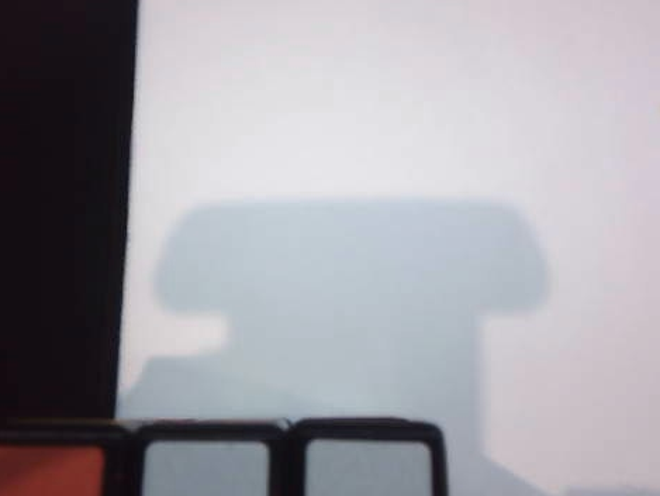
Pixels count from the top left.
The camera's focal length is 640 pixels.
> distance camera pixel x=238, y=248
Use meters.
0.144 meters
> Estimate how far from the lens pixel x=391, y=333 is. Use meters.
0.140 meters
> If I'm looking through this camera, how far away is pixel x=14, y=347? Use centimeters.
13.5 centimeters
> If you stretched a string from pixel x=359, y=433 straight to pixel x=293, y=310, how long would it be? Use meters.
0.063 meters
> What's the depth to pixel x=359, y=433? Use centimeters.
8.0 centimeters
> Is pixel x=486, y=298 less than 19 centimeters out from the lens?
yes
